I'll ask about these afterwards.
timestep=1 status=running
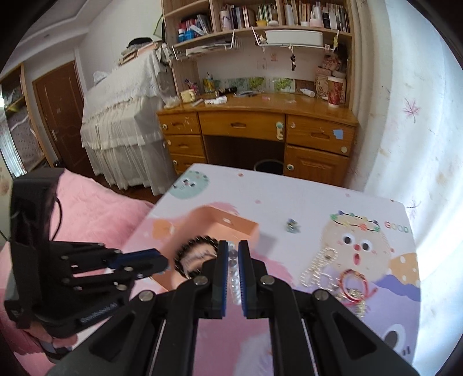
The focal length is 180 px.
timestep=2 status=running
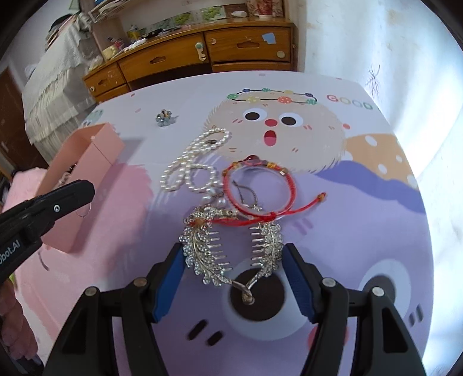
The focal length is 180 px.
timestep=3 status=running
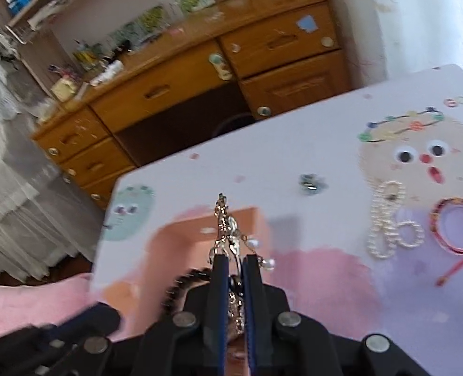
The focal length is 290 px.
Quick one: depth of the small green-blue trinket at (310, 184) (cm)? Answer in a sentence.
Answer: That's 32.0 centimetres.
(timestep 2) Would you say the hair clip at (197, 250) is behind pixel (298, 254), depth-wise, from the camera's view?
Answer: Yes
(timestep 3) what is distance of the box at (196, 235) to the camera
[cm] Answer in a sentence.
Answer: It's 33.5 centimetres away.
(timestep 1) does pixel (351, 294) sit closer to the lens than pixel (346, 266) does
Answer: Yes
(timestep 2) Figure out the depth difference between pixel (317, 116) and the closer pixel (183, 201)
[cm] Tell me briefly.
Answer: 4.0 centimetres.
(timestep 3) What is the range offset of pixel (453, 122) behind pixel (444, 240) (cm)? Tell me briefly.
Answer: By about 7.2 centimetres.
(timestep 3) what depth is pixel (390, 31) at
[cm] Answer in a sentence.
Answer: I'd estimate 40.8 centimetres.
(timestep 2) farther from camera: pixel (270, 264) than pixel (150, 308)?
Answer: Yes
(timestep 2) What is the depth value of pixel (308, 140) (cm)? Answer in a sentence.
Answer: Its depth is about 18.1 centimetres.
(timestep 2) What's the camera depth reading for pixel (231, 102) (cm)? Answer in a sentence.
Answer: The depth is 24.0 centimetres.
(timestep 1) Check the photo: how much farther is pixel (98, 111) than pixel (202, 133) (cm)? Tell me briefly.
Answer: by 25.0 centimetres
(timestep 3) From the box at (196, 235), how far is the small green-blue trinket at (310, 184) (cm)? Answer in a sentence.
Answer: The distance is about 14.7 centimetres.
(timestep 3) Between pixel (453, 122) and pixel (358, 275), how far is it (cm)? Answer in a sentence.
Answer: My estimate is 24.9 centimetres.
